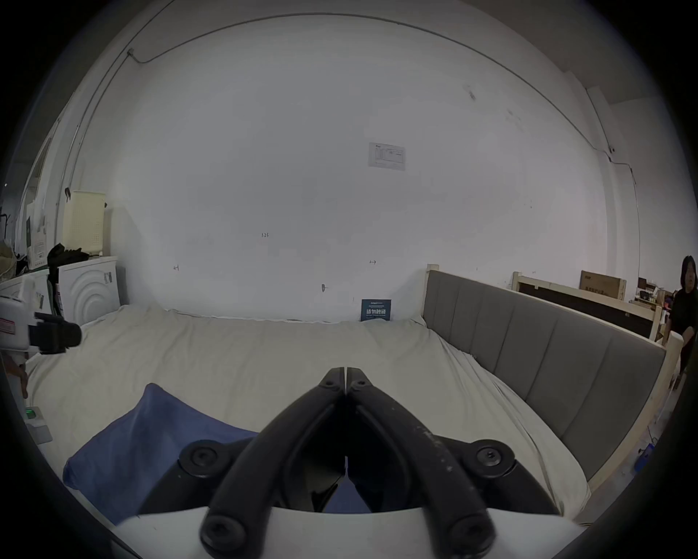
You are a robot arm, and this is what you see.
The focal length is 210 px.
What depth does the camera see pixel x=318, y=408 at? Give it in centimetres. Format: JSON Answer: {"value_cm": 7.1}
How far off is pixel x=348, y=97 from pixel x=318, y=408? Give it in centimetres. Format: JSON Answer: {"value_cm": 118.2}
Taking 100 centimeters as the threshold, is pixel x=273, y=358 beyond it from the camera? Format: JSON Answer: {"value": false}
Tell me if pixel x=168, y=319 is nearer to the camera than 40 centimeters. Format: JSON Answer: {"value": false}
